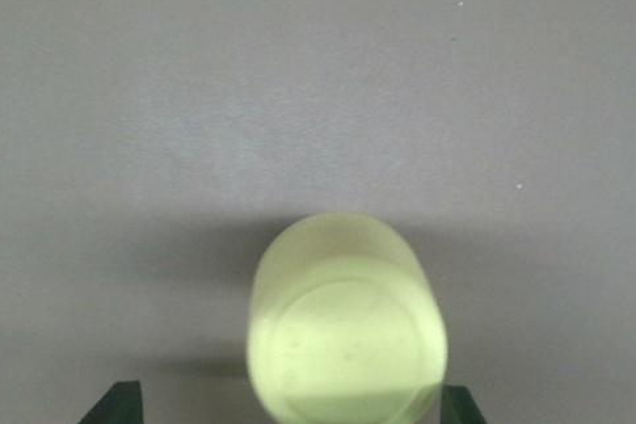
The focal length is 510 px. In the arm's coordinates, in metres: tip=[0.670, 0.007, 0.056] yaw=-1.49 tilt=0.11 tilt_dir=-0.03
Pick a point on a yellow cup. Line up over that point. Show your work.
Yellow cup: pixel (348, 332)
Going straight down, the gripper lands at: (296, 398)
Gap right in the picture ≈ 0.015 m
Gap up in the picture ≈ 0.027 m
Picture right, in the arm's axes = (cos(yaw), sin(yaw)) = (cos(-1.49), sin(-1.49)) = (0.081, -0.997)
Picture up, in the arm's axes = (-sin(yaw), cos(yaw)) = (0.997, 0.081)
Move = gap right * picture right + gap up * picture up = 0.015 * (0.081, -0.997) + 0.027 * (0.997, 0.081) = (0.028, -0.013) m
New position = tip + move = (0.670, 0.007) + (0.028, -0.013) = (0.698, -0.006) m
Distance to move = sqrt(0.028^2 + (-0.013)^2) = 0.031 m
Lined up before moving (within 0.02 m)? 0.031 >= 0.02, so no
